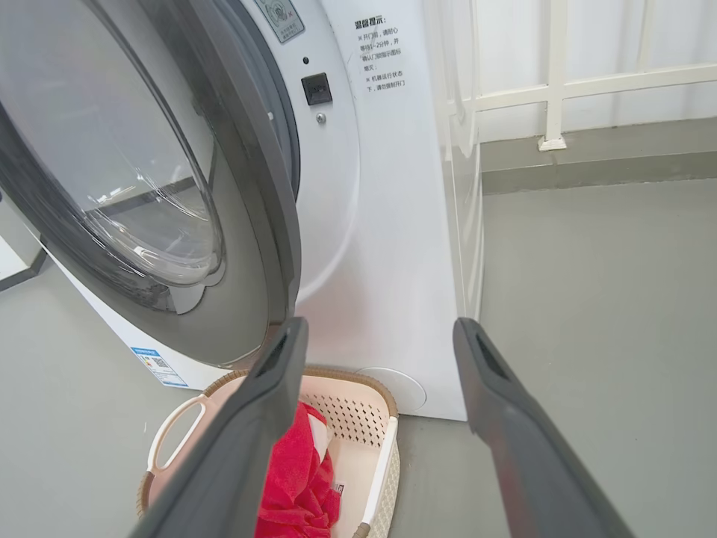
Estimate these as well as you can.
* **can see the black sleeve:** No.
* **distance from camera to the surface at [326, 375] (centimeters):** 49
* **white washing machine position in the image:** [399, 225]
